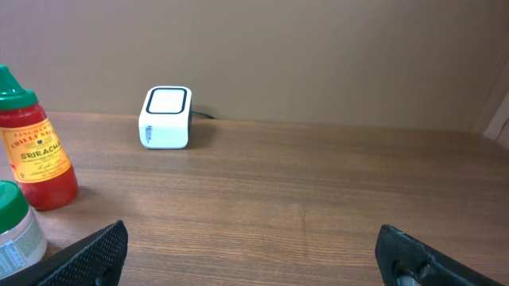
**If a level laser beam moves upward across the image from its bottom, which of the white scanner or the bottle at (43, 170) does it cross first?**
the bottle

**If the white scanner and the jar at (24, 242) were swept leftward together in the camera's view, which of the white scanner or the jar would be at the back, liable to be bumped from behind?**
the white scanner

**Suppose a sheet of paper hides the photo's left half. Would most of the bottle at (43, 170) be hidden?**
yes

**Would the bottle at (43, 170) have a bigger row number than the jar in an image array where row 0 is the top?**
no

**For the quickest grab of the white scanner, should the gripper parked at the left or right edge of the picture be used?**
left

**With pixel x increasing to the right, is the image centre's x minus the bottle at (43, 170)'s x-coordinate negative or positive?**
positive

